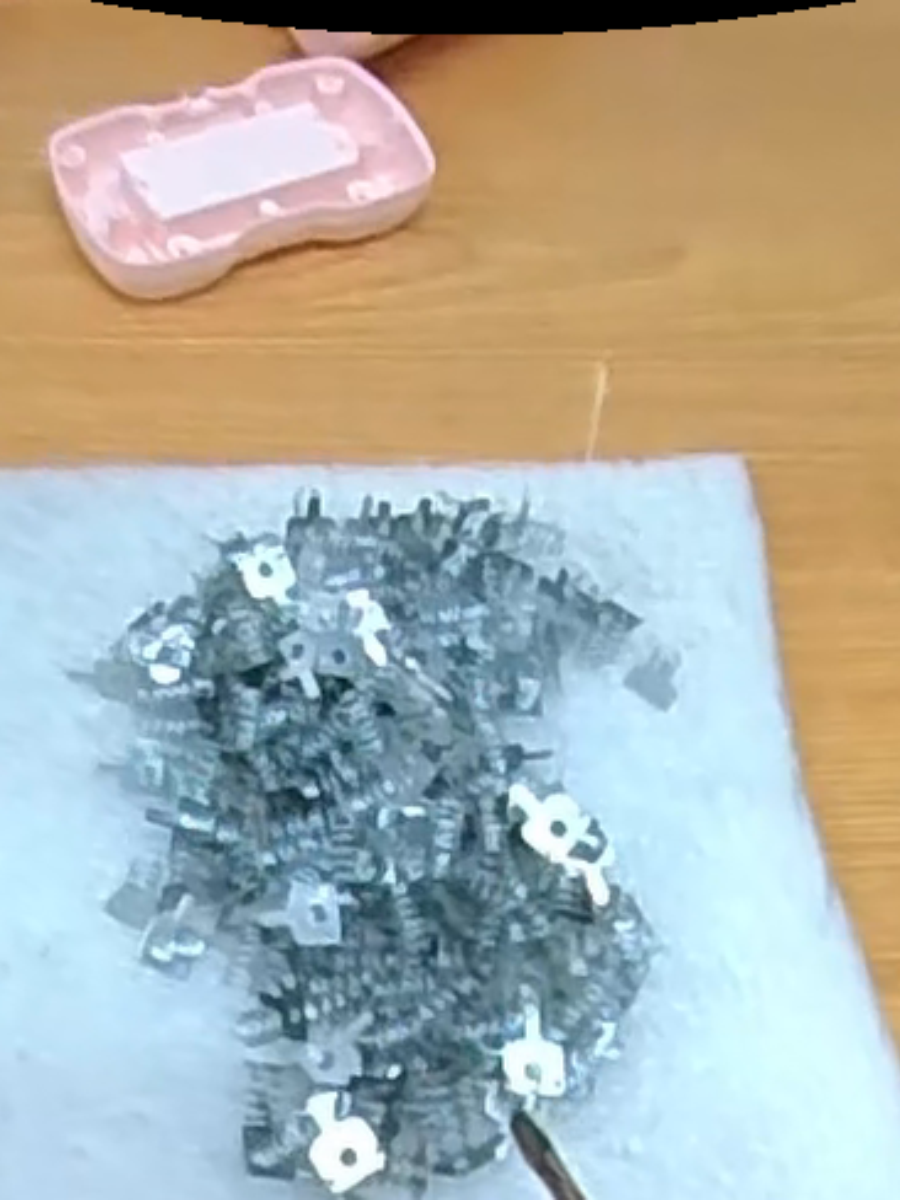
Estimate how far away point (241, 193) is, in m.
0.40
